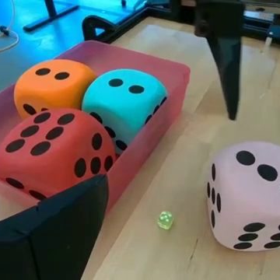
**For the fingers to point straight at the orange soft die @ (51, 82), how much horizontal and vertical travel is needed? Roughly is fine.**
left 6 inches / up 1 inch

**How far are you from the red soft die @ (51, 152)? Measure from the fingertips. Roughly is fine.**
6 inches

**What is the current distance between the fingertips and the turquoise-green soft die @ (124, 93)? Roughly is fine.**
8 inches

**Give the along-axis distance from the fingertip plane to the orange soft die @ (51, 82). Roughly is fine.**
7 inches

